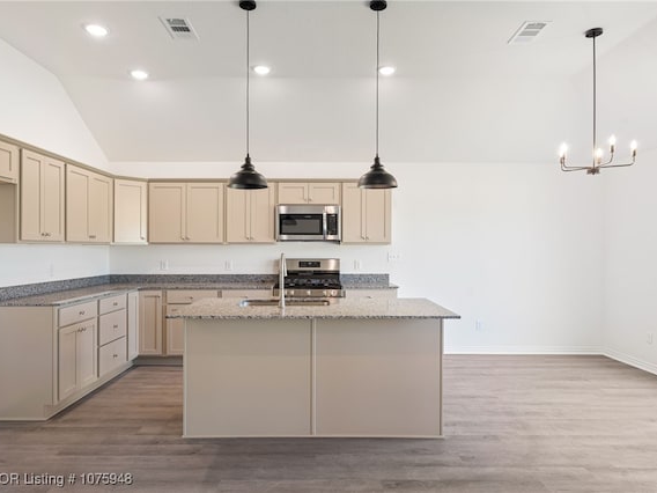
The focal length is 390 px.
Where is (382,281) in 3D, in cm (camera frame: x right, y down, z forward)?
(74, 49, 545)

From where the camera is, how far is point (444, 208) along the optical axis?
546 centimetres

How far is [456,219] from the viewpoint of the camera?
5.46 m

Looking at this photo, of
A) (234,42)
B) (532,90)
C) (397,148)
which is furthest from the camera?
(397,148)

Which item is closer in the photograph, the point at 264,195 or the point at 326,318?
the point at 326,318

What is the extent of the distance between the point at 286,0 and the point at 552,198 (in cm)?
440

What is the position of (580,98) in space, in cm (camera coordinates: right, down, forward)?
(282, -166, 447)

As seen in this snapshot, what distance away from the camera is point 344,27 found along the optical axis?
124 inches

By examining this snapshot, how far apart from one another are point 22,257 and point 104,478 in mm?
2457

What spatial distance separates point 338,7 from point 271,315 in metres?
2.28

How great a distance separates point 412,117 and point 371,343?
9.75ft

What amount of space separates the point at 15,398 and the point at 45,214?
5.24 ft

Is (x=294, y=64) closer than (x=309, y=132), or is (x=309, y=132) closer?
(x=294, y=64)

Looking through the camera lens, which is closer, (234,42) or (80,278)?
(234,42)

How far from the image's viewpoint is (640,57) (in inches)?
138

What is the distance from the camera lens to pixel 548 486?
7.92ft

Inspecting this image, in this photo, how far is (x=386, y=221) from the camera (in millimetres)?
5184

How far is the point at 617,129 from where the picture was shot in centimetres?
446

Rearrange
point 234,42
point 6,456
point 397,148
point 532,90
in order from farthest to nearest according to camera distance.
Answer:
point 397,148 → point 532,90 → point 234,42 → point 6,456

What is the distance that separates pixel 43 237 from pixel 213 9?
8.28 feet

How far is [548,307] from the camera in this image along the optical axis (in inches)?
214

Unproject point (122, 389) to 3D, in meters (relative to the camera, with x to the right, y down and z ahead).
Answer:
(-2.11, 1.46, 4.00)

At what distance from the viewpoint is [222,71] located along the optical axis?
13.0 feet
